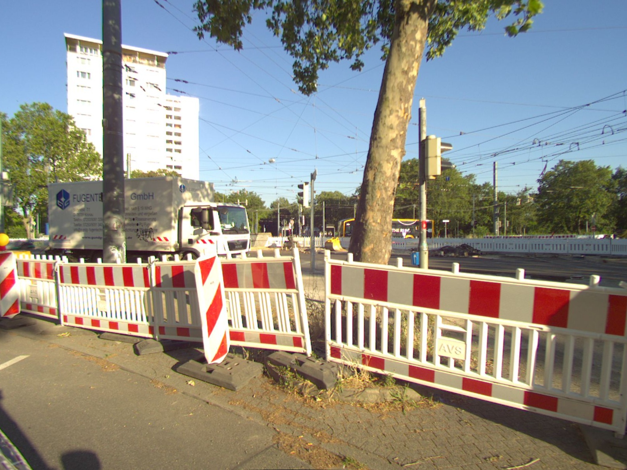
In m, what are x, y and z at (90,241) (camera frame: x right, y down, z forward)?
(-8.35, 0.22, 14.29)

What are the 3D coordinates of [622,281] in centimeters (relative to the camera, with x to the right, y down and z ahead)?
(860, 126, 1132)

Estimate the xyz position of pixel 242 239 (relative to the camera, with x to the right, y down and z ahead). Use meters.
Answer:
(-2.56, 0.15, 14.04)

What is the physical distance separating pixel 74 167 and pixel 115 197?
45.5m

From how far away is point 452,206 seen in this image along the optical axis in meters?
75.2

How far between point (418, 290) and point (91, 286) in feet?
24.8

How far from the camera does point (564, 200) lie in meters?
64.2

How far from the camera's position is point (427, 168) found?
76.9 metres

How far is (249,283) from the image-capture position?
11331mm

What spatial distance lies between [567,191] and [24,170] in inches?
3087

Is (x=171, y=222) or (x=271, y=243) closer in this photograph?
(x=171, y=222)

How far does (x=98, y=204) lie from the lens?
46.5ft

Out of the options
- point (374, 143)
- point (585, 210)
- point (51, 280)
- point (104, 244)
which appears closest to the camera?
point (374, 143)

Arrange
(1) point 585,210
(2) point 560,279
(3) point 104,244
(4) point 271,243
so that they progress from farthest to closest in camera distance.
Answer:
1. (1) point 585,210
2. (4) point 271,243
3. (3) point 104,244
4. (2) point 560,279

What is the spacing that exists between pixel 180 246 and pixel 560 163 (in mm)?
73697

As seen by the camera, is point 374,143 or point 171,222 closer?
point 374,143

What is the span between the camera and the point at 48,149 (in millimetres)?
48970

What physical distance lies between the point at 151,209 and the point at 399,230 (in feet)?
128

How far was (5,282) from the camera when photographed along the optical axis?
6.20 metres

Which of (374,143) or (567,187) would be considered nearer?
(374,143)

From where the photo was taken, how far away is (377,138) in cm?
428

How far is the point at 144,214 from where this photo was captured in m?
13.5

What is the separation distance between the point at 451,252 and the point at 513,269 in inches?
385
